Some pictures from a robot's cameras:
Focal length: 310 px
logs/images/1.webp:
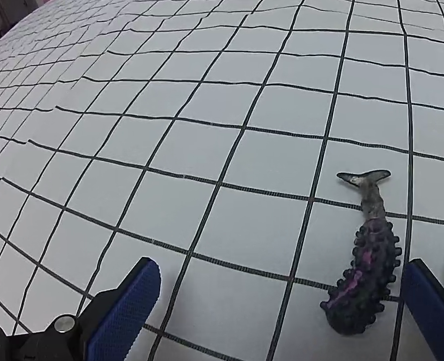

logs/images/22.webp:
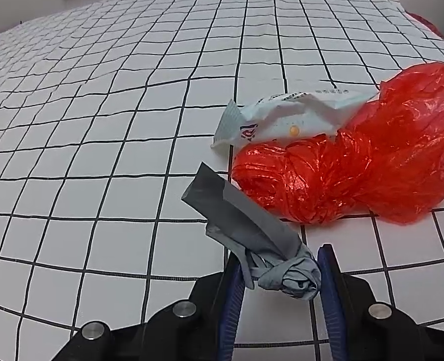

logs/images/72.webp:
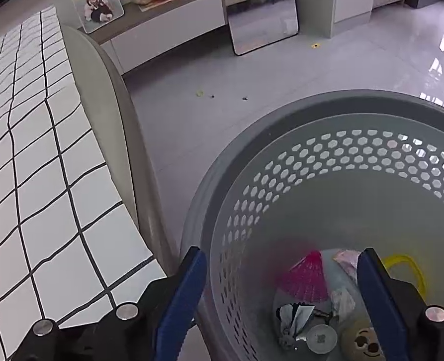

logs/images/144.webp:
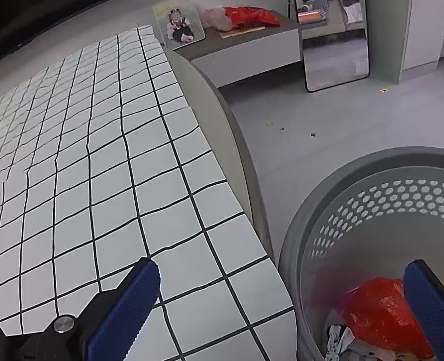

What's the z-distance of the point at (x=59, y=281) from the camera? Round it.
Approximately 0.22 m.
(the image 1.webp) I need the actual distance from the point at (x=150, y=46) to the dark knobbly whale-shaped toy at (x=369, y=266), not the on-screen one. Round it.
Around 0.26 m.
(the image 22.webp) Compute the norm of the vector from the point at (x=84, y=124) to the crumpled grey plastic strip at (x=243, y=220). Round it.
Somewhere around 0.23 m.
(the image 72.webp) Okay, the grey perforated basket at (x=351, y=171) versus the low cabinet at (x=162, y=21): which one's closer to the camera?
Looks like the grey perforated basket.
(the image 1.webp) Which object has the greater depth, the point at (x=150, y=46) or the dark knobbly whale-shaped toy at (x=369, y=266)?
The farther one is the point at (x=150, y=46).
